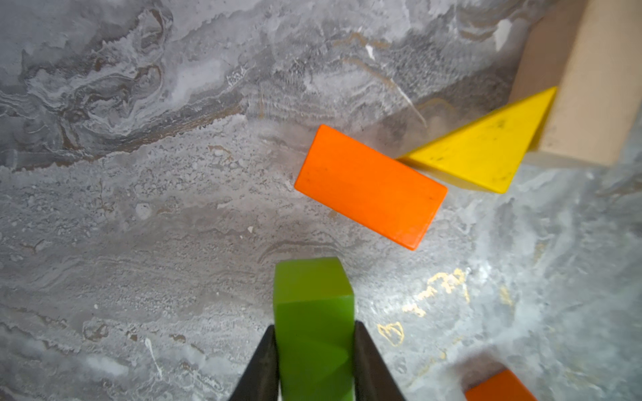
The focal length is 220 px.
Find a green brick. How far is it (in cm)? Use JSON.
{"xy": [313, 290], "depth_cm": 8.5}
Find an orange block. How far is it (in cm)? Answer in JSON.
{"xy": [348, 177], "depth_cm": 9.4}
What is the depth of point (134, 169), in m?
0.133
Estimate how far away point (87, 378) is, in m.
0.158
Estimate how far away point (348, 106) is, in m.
0.117
